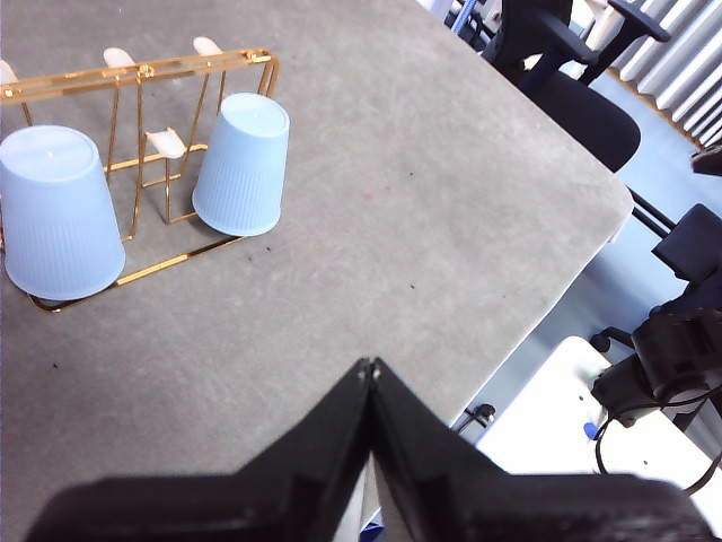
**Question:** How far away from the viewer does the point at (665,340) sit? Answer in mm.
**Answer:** 507

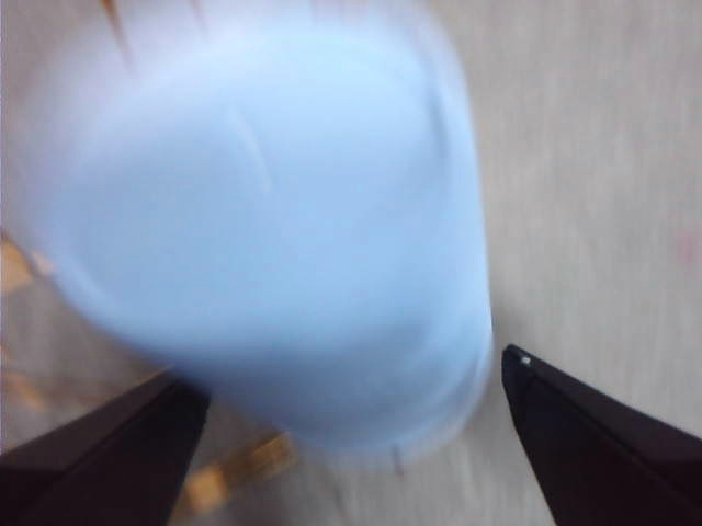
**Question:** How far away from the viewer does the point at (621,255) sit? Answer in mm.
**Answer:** 227

